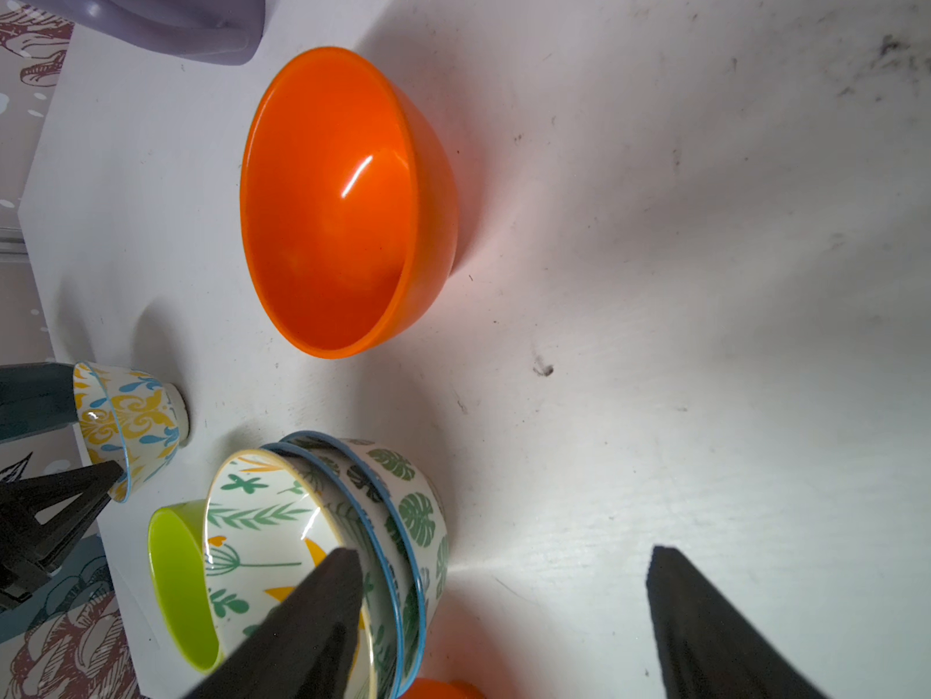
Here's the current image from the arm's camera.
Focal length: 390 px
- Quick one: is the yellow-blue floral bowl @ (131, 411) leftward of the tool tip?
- Yes.
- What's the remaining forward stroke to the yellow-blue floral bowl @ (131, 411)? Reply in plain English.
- Along the tool axis, the yellow-blue floral bowl @ (131, 411) sits beyond the tool tip by 20.3 centimetres.
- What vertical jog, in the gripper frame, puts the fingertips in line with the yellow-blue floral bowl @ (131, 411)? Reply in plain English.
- The TCP, moving up or down in the gripper's own frame to center on the yellow-blue floral bowl @ (131, 411), needs to go 10.3 centimetres down.
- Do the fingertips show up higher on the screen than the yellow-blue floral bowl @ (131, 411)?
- No.
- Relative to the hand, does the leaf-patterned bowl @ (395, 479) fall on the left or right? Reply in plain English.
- Measured against the claw, the leaf-patterned bowl @ (395, 479) lies left.
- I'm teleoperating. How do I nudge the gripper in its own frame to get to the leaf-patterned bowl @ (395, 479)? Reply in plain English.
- The fingertips will meet the leaf-patterned bowl @ (395, 479) after a gripper-frame move of 4.9 centimetres left, 4.0 centimetres down and 6.9 centimetres forward.
